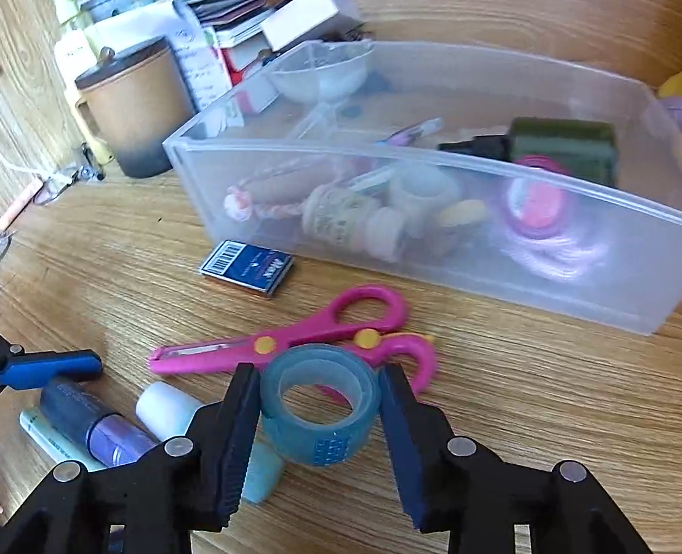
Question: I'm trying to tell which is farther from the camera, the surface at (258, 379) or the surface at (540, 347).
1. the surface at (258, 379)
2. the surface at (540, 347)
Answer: 2

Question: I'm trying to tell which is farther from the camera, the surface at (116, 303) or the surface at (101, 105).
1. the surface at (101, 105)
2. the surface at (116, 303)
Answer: 1

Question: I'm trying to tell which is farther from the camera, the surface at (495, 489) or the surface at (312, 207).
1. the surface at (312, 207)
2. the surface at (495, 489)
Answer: 1

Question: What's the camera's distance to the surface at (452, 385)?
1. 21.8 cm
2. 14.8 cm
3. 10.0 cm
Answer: 2

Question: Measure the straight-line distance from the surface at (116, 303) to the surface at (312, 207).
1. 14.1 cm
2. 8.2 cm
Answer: 1

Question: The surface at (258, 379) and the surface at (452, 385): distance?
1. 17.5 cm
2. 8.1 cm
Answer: 2

